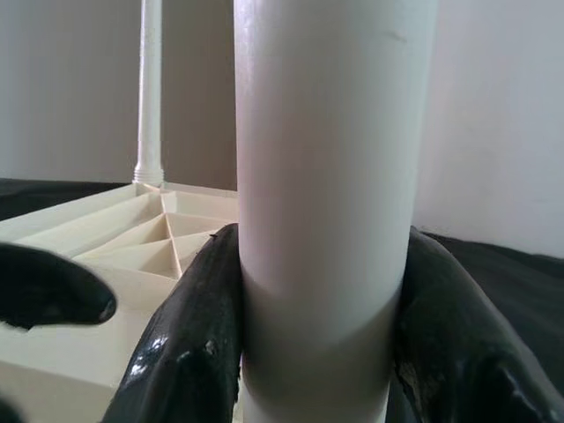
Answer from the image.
### Camera distance of the spot at pixel x=195, y=312?
[A] 9.8 cm
[B] 6.1 cm
[C] 3.7 cm
[D] 2.3 cm
B

### So is the spot at pixel x=268, y=126 further from the camera than 4.4 cm, would you say?
[A] No
[B] Yes
B

### How far is the spot at pixel x=383, y=250 from me, looking through this camera?
[A] 11.3 cm
[B] 20.5 cm
[C] 6.3 cm
[D] 3.5 cm
C

